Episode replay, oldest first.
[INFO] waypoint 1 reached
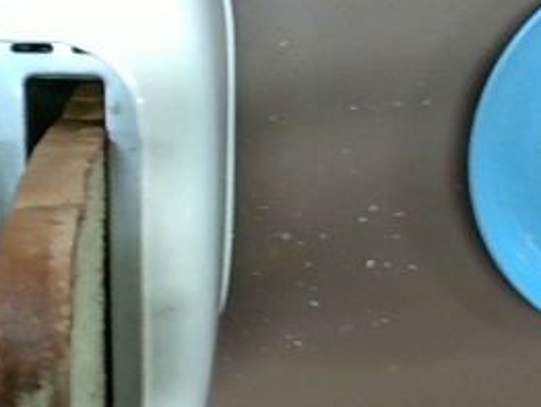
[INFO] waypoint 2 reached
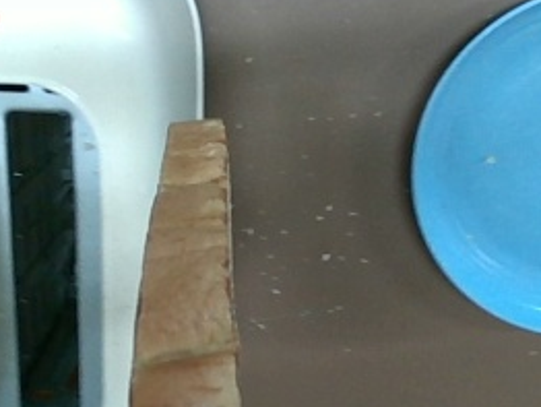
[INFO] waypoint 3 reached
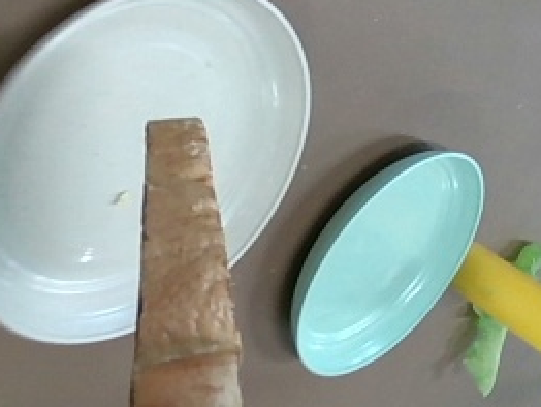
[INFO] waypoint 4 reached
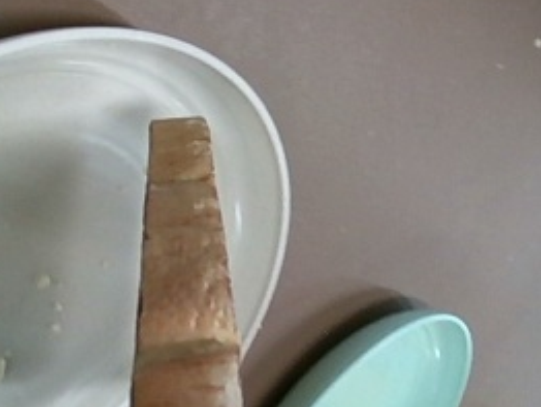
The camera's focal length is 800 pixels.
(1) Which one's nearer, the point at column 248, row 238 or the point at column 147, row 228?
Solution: The point at column 147, row 228, it seems.
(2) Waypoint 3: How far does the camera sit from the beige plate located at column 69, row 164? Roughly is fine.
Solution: Its depth is about 368 mm.
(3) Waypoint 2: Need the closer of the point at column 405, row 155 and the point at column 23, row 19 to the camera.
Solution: I'd say the point at column 23, row 19.
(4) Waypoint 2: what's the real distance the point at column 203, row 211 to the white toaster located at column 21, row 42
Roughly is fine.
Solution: It's about 145 mm.
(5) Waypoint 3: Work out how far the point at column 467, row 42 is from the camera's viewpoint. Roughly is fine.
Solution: 561 mm.
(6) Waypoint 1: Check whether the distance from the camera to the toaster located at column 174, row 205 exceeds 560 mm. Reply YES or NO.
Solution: NO
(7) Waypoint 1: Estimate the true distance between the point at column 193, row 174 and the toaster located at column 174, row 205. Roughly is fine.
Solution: About 11 mm apart.
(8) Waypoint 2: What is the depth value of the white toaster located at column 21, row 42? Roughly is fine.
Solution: About 277 mm.
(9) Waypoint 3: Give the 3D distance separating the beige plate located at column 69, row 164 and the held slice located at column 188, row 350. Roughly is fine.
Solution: 254 mm
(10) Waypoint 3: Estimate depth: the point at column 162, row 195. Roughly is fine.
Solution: Close to 173 mm.
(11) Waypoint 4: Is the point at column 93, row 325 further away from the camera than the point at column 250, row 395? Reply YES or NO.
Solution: NO
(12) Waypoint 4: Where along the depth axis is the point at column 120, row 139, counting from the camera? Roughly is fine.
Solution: About 250 mm.
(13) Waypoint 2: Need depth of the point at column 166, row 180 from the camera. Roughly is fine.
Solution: Maybe 179 mm.
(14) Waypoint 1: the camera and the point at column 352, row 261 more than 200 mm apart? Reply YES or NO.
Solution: YES
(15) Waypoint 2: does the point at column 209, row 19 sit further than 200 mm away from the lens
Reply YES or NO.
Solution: YES
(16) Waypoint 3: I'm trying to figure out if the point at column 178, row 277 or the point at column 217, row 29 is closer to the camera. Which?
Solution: The point at column 178, row 277, by the look of it.
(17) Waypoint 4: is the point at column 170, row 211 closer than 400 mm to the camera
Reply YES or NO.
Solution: YES
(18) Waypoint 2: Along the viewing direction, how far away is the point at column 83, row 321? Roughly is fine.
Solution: Roughly 313 mm.
